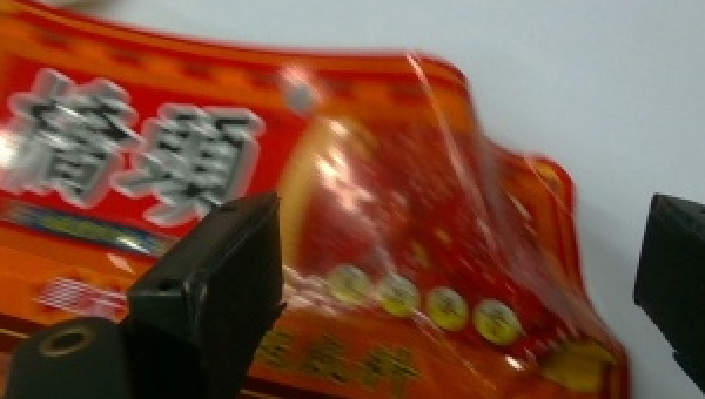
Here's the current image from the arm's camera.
Estimate how far from the lens the orange packet at x=381, y=308 is.
1. 29.9 centimetres 2. 17.9 centimetres 3. 10.8 centimetres
3
Estimate how far from the lens the surface at x=250, y=127 is.
1. 25.4 centimetres 2. 6.9 centimetres 3. 13.2 centimetres 4. 48.7 centimetres
3
Estimate how far from the lens the surface at x=290, y=24 is.
1. 32.6 centimetres 2. 17.8 centimetres
2
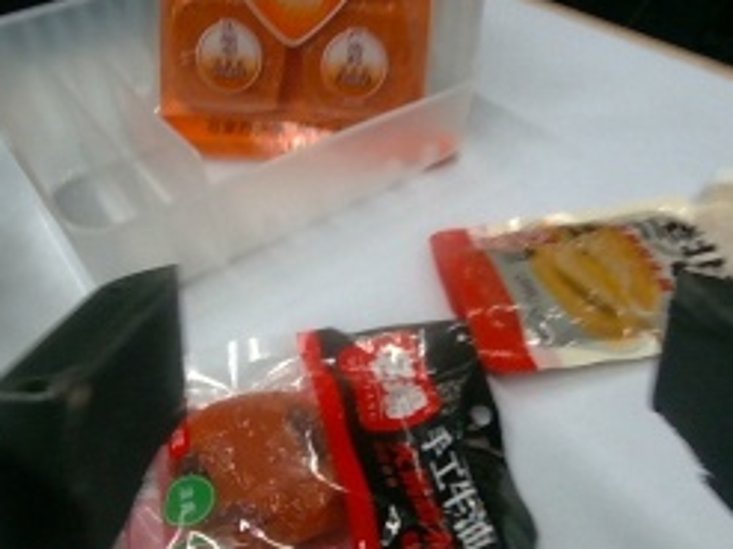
Estimate how far from the lens the surface at x=342, y=313 is.
1. 44.9 centimetres 2. 28.8 centimetres 3. 18.4 centimetres
2
Estimate how far from the lens the packet at x=321, y=470 is.
1. 20.9 centimetres 2. 14.7 centimetres 3. 29.5 centimetres
1
Estimate how far from the lens the surface at x=684, y=4 is.
1. 309.7 centimetres 2. 671.5 centimetres 3. 142.9 centimetres
3
